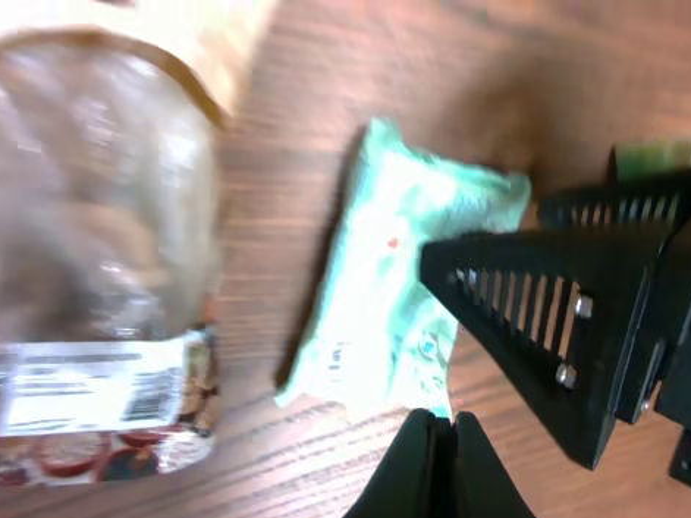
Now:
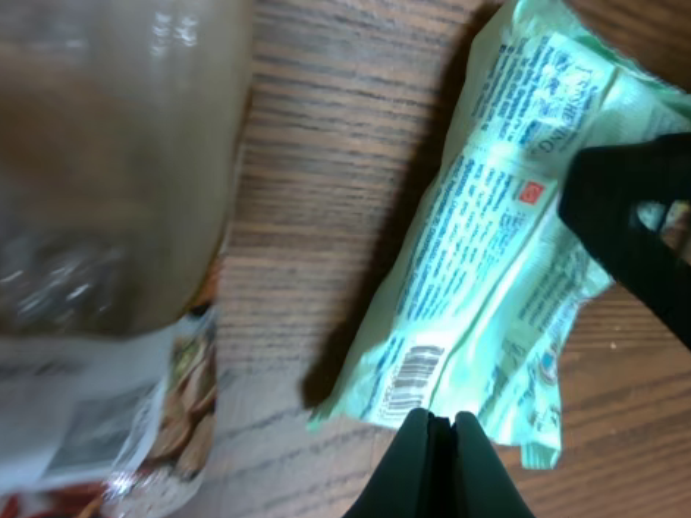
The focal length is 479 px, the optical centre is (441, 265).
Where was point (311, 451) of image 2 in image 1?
[285, 421]
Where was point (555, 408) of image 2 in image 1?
[438, 378]
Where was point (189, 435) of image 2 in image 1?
[202, 405]
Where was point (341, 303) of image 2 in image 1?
[291, 320]
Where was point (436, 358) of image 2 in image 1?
[351, 349]
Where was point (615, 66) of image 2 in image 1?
[425, 165]
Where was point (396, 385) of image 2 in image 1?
[330, 368]
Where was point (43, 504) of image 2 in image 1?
[122, 443]
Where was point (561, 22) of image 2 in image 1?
[393, 145]
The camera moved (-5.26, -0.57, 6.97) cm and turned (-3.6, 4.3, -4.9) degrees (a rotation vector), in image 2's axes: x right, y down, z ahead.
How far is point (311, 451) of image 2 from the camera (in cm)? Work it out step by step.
In image 1: (285, 421)
Lens distortion: small
Without the rotation = (285, 421) rotated by (3.6, -4.3, 4.9) degrees = (236, 377)
Parallax in x = 236 - 311 = -75 px
Pixels from centre = 236 - 441 = -205 px
Depth = (focal length * move right - pixels from centre * move ahead) / parallax = (479 * (-5.26) - (-205) * 6.97) / (-75) = (-2519.54 - (-1428.85)) / (-75) = -1090.69 / (-75) = 14.5 cm
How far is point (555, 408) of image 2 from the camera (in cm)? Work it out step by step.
In image 1: (438, 378)
Lens distortion: small
Without the rotation = (438, 378) rotated by (3.6, -4.3, 4.9) degrees = (394, 345)
Parallax in x = 394 - 555 = -161 px
Pixels from centre = 394 - 441 = -47 px
Depth = (focal length * move right - pixels from centre * move ahead) / parallax = (479 * (-5.26) - (-47) * 6.97) / (-161) = (-2519.54 - (-327.59)) / (-161) = -2191.95 / (-161) = 13.6 cm
